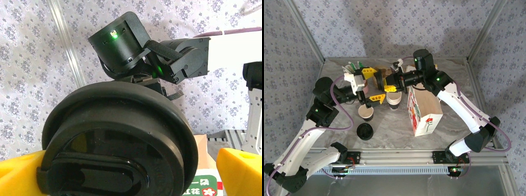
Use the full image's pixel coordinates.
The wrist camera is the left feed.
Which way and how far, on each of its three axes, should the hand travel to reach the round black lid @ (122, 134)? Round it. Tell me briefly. I'd say 1 centimeter left, 3 centimeters up and 2 centimeters back.
